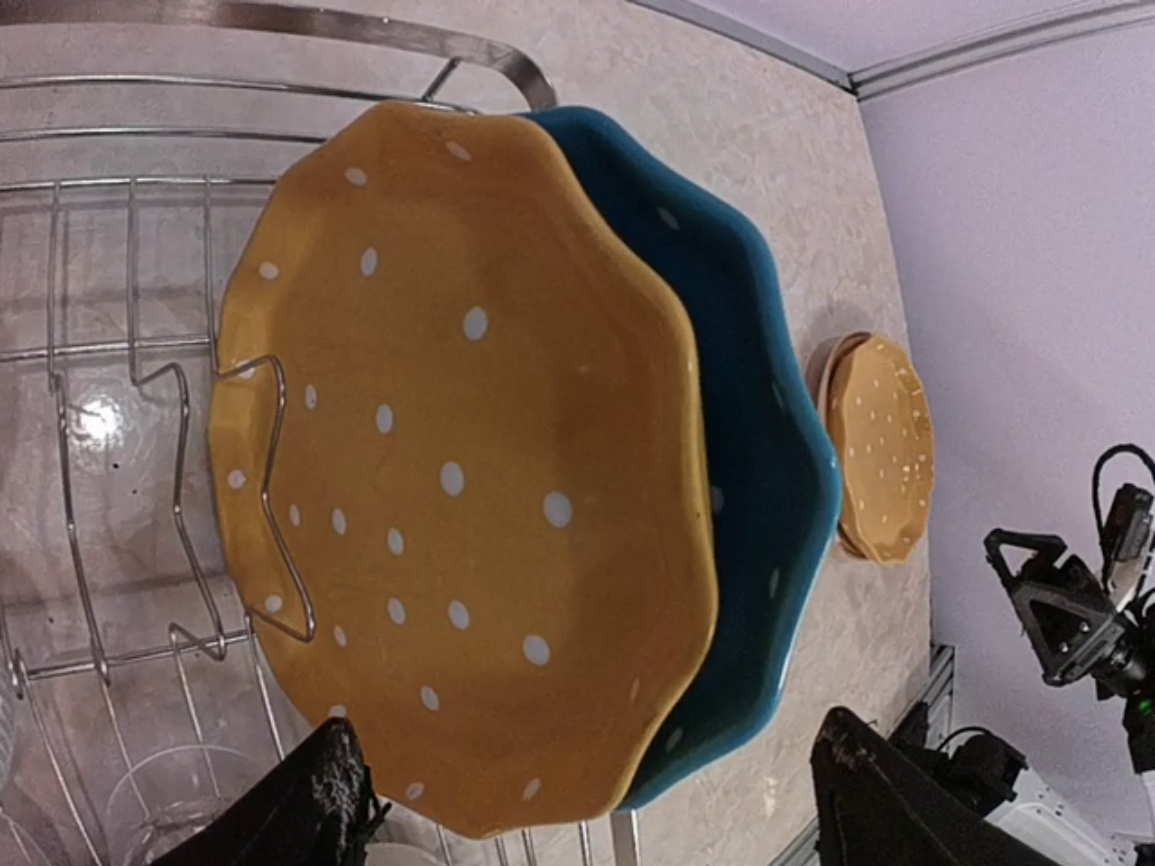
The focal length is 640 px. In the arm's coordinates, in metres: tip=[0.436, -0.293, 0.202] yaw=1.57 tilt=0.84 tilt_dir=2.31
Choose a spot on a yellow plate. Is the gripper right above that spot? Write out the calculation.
Yellow plate: at (462, 471)
Spot straight below the gripper: (351, 625)
Gap right in the image ≈ 0.011 m
Gap up in the image ≈ 0.047 m
Image right, in the arm's axes = (cos(yaw), sin(yaw)) = (cos(1.57), sin(1.57)) = (0.001, 1.000)
Image up, in the arm's axes = (-sin(yaw), cos(yaw)) = (-1.000, 0.001)
Move = gap right × image right + gap up × image up = 0.011 × (0.001, 1.000) + 0.047 × (-1.000, 0.001) = (-0.047, 0.011) m
Target = tip + move = (0.436, -0.293) + (-0.047, 0.011) = (0.389, -0.282) m
Length of the move = √((-0.047)² + 0.011²) = 0.048 m
Lined up (within 0.02 m)? 0.048 ≥ 0.02, so no
